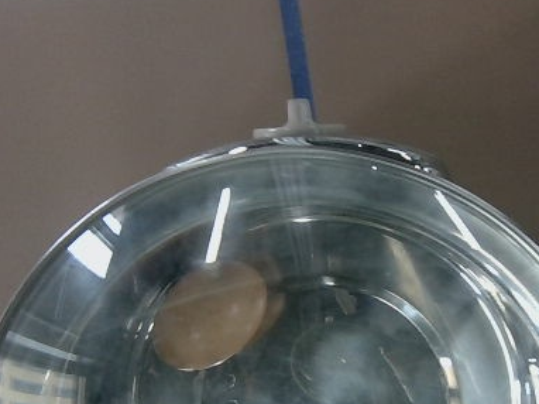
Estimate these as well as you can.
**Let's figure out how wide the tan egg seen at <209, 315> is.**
0.041 metres.

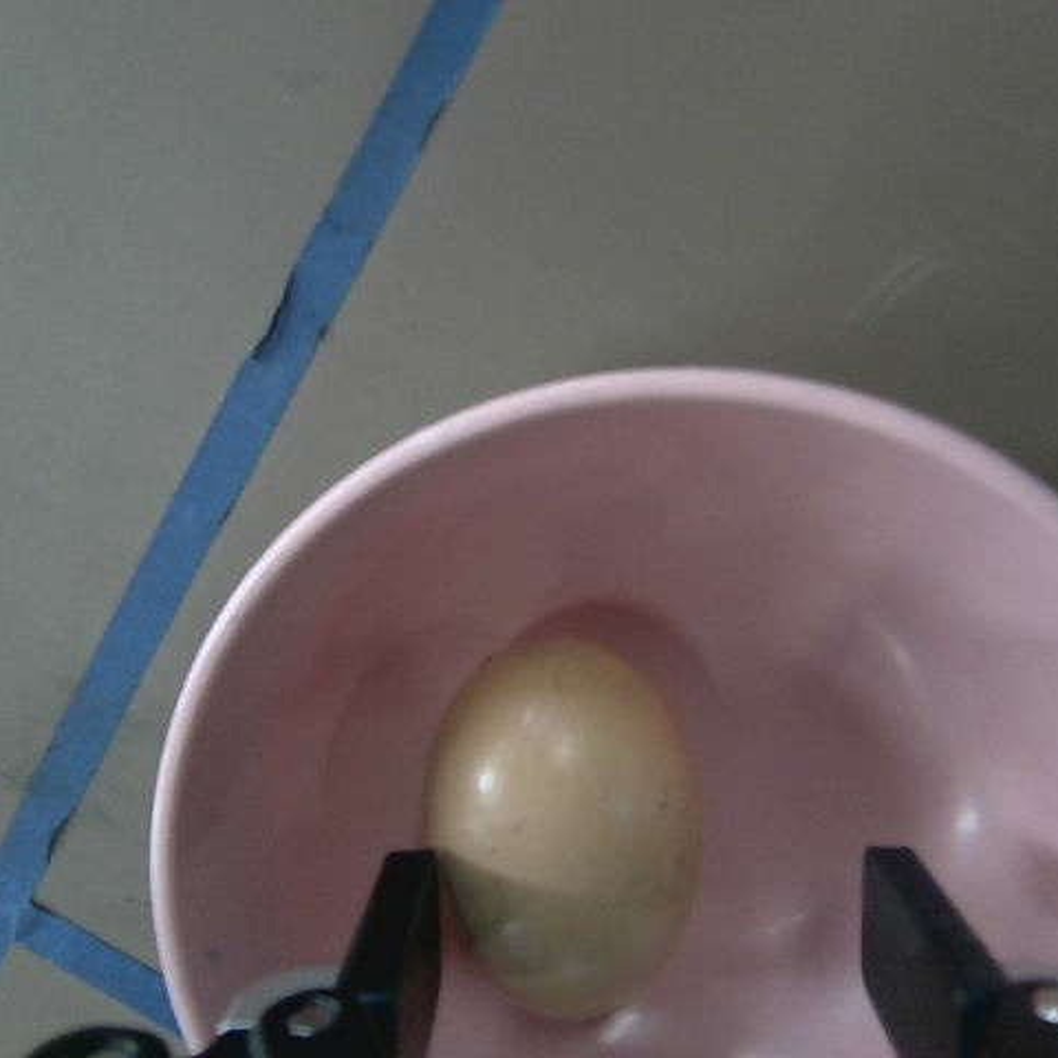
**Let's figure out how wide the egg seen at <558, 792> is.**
0.040 metres.

